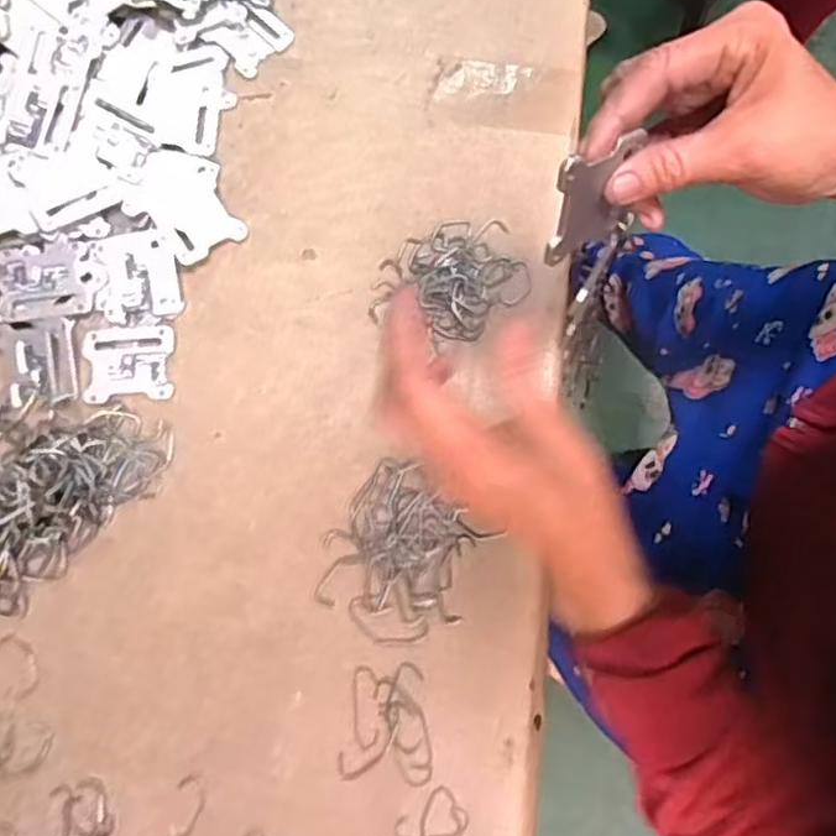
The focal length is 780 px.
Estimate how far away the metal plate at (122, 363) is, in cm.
46.3
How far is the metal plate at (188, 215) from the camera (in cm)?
48.0
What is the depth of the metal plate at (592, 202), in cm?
29.9
